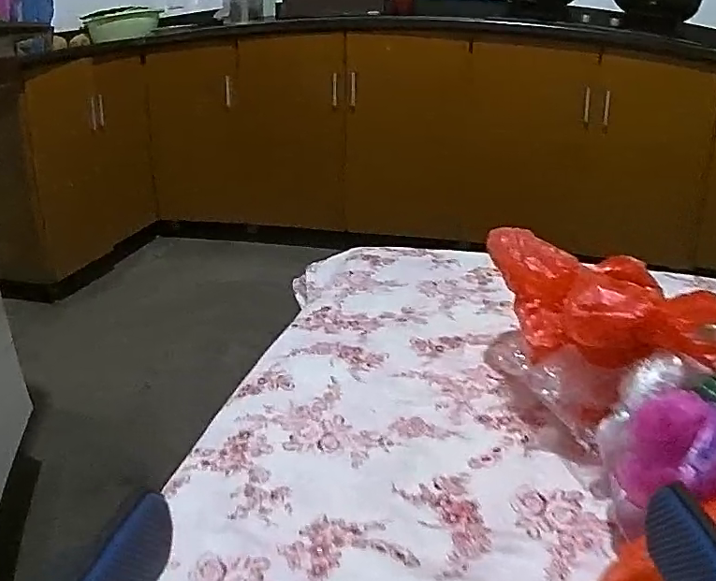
(1) Camera distance of the floral tablecloth at 378,565?
A) 232 mm B) 488 mm
Solution: A) 232 mm
(2) Camera distance of the dark counter at 509,22?
A) 1498 mm B) 3276 mm
Solution: A) 1498 mm
(3) Camera distance of the surface at 445,392?
A) 353 mm B) 235 mm
Solution: A) 353 mm
(4) Camera distance of the surface at 278,361?
A) 394 mm B) 812 mm C) 191 mm D) 1675 mm
Solution: A) 394 mm
(5) Camera distance of the surface at 654,310?
A) 264 mm B) 55 mm C) 120 mm D) 25 mm
Solution: A) 264 mm
(6) Camera distance of the surface at 529,432?
A) 180 mm B) 104 mm C) 542 mm D) 313 mm
Solution: D) 313 mm
(7) Give me the range from the camera to the surface at 649,261.
A) 1656 mm B) 2685 mm
Solution: A) 1656 mm
(8) what depth is the surface at 684,157 at
A) 568 mm B) 1487 mm C) 351 mm D) 919 mm
Solution: B) 1487 mm
